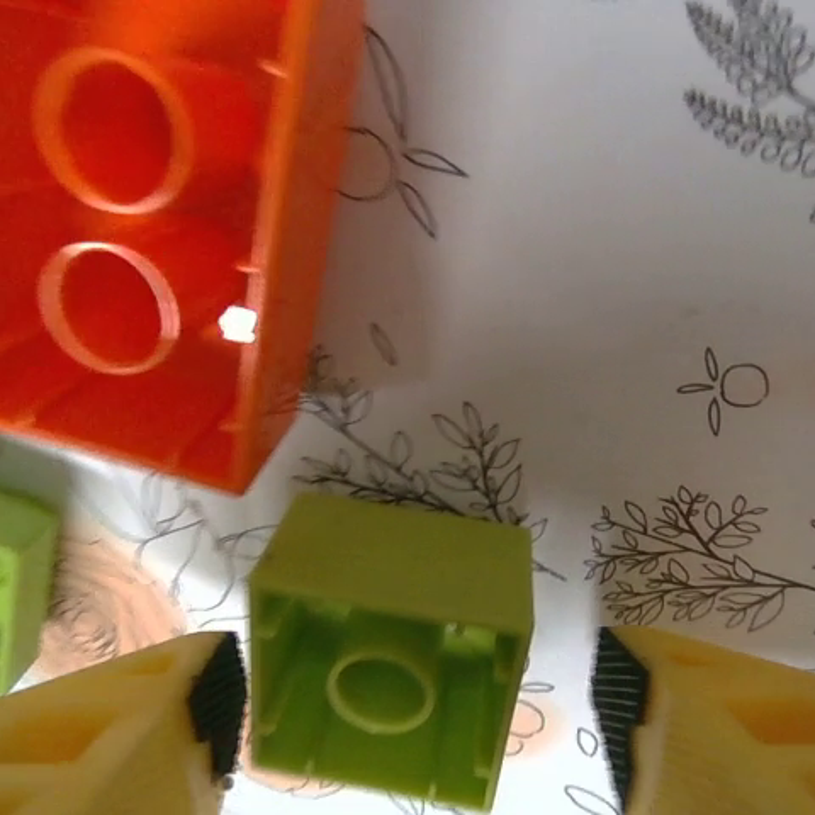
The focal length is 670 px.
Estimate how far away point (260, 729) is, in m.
0.08
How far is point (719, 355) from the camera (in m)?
0.08
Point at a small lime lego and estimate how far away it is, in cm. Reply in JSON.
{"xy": [387, 652], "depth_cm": 7.6}
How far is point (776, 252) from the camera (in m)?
0.07
